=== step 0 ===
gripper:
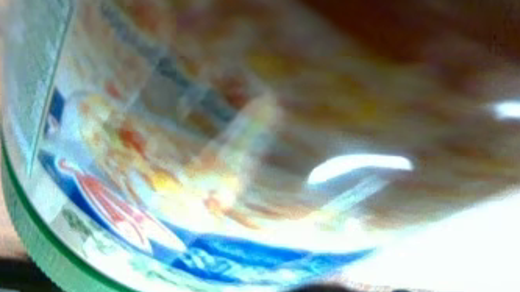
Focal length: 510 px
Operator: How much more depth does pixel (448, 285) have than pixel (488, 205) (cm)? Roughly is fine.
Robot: 7
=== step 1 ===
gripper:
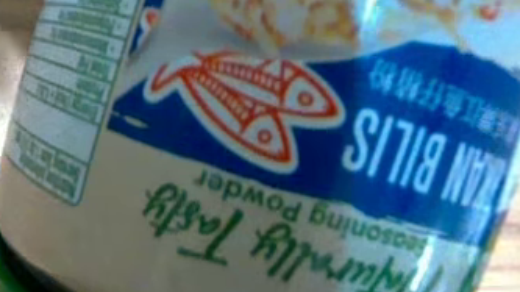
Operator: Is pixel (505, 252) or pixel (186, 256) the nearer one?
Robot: pixel (186, 256)
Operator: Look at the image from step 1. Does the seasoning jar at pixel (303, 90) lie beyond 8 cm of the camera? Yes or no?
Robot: No
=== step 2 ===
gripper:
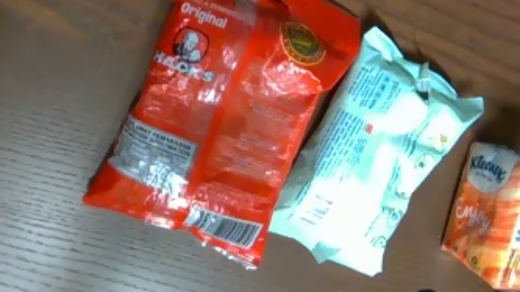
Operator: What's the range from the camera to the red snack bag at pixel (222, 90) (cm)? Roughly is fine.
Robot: 27
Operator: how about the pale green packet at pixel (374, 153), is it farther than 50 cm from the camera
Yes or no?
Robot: No
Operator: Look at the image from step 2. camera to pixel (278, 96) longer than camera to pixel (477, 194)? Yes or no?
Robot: No
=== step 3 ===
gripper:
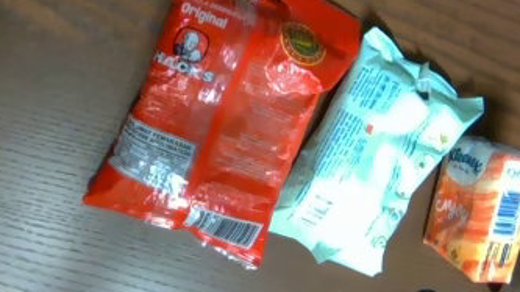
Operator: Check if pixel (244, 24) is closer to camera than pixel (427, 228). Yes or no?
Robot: Yes
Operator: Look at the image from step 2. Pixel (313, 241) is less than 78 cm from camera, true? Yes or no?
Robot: Yes
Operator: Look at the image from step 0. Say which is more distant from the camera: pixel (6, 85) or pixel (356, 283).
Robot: pixel (356, 283)
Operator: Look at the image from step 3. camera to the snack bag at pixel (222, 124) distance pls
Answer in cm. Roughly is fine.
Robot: 27
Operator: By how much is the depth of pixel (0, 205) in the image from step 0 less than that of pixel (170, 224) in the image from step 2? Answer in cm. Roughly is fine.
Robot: 5
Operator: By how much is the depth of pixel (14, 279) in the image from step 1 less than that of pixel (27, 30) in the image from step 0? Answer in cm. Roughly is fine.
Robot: 6
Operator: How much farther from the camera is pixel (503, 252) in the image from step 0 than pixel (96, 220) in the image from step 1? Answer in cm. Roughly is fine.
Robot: 15
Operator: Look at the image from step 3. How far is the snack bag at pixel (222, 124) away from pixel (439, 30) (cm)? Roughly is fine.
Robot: 15
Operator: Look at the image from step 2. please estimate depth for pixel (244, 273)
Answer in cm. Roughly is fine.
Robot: 33
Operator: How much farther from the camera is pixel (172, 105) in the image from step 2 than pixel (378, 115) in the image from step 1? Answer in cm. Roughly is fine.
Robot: 20
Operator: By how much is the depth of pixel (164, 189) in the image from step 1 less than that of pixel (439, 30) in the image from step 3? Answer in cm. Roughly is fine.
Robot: 26
